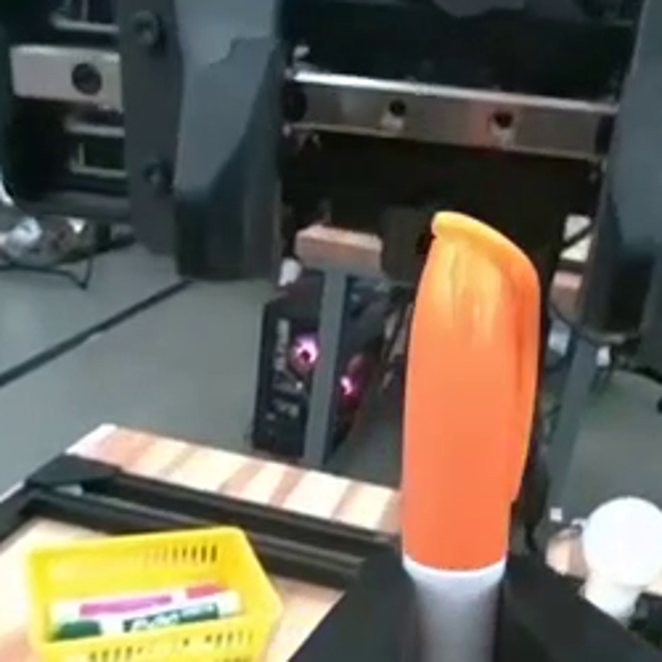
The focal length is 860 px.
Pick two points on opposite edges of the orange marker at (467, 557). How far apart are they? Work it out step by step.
Real size ≈ 1.2 cm
Edges: (402, 552), (505, 561)
Size in the image = √((505 - 402)² + (561 - 552)²) = 103 px
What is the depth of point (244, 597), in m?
0.596
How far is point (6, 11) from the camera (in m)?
0.162
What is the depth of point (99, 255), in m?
4.635
